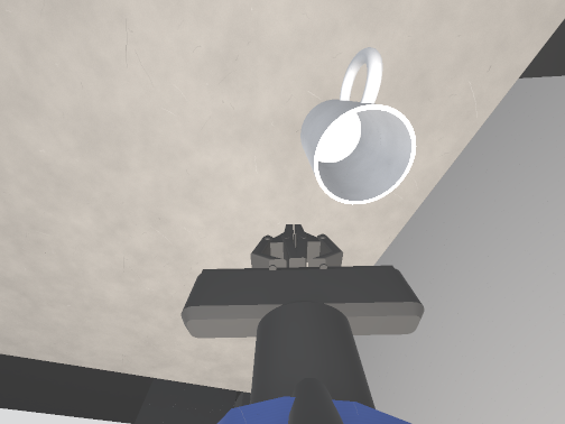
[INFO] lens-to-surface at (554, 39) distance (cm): 92.6
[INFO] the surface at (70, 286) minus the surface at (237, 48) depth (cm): 16.1
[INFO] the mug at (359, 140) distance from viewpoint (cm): 25.1
